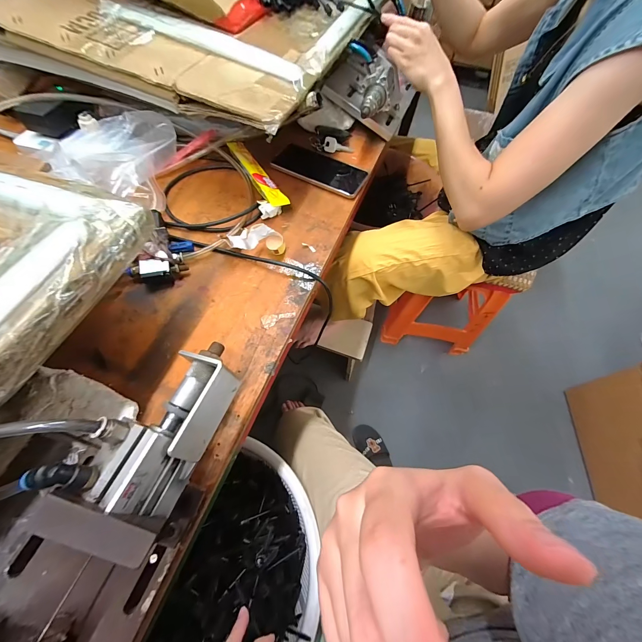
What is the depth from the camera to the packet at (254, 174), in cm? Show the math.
Edge pixels: (229, 142), (282, 206)
True size across the line of sight ≈ 14.1 cm
Apparent size = √((282 - 229)² + (206 - 142)²) = 83 px
Focal length ≈ 280 px
Depth = focal length × true size / apparent size = 280 × 14.1 / 83 = 47.6 cm
